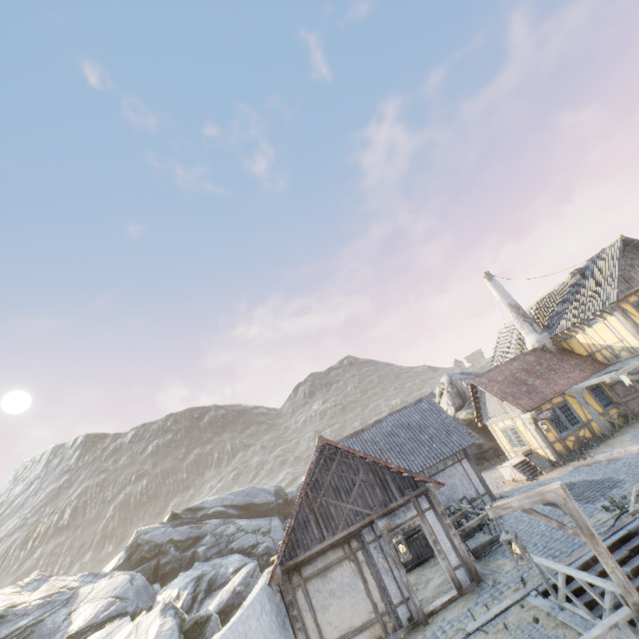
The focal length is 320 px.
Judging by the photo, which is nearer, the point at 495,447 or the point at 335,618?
the point at 335,618

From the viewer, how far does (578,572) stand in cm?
645

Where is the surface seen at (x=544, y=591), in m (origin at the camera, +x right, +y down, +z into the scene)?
(5.91, 7.15, 8.39)

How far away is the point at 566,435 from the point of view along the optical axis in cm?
1747

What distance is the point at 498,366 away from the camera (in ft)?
69.2

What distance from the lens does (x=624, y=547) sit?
8.74 metres

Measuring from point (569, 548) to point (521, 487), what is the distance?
7.55m

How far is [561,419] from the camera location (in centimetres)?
1783

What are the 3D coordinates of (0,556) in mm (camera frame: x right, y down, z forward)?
(-71950, 53484, 72062)

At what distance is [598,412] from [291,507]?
2415 cm

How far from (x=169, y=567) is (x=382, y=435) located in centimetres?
1843

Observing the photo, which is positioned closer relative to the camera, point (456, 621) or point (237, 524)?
point (456, 621)

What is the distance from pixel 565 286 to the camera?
22.0 metres

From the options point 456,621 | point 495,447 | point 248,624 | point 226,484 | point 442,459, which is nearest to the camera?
point 248,624

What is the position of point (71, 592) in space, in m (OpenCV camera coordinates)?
(-13.36, 14.70, 17.20)

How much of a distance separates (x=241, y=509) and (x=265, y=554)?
6.68 metres

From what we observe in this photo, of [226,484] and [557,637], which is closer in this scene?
[557,637]

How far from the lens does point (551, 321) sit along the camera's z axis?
21.9 m

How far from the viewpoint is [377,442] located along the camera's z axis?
57.6ft

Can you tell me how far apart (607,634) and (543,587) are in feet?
14.3

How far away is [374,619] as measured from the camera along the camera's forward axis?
966 centimetres

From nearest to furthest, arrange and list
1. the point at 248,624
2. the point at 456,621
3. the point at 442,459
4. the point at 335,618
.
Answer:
1. the point at 248,624
2. the point at 456,621
3. the point at 335,618
4. the point at 442,459

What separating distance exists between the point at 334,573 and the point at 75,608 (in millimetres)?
15204
